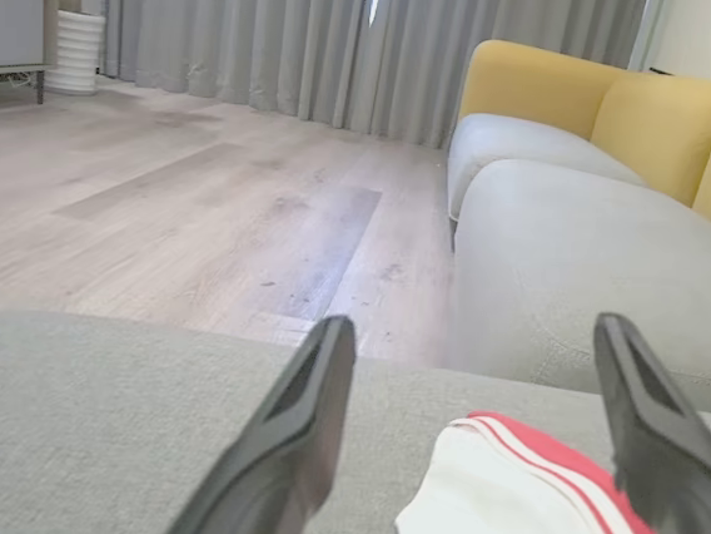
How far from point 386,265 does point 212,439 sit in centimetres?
138.8

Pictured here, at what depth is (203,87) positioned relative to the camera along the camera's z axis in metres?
3.724

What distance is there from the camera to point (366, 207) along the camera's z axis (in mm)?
2189

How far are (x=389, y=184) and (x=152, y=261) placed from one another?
1.263 meters

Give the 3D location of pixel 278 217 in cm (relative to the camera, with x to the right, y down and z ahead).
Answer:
(-22.1, -14.7, 191.5)

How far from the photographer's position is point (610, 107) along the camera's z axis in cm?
243.9

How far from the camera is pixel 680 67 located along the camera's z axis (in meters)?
2.554

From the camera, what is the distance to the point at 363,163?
2.868 meters

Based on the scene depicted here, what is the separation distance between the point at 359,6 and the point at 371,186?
1.501 metres

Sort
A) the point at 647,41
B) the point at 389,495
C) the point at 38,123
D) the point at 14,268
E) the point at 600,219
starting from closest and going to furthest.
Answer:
1. the point at 389,495
2. the point at 600,219
3. the point at 14,268
4. the point at 38,123
5. the point at 647,41

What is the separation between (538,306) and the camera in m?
0.676

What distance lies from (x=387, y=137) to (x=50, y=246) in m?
2.478

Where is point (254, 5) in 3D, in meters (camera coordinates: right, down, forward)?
(-0.538, -1.439, 3.555)

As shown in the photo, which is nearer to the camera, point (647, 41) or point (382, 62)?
point (647, 41)

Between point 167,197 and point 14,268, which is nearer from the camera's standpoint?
point 14,268

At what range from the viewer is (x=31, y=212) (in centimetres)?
162.6

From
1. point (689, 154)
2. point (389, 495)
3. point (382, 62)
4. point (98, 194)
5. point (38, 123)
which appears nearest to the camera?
point (389, 495)

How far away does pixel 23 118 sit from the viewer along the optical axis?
2476 millimetres

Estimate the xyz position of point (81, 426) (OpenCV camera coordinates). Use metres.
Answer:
(-0.130, 0.078, 0.319)

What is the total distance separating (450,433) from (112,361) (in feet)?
0.655

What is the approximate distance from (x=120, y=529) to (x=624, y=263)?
70.3cm

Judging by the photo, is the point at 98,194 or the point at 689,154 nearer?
the point at 689,154

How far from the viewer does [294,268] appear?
5.105 feet
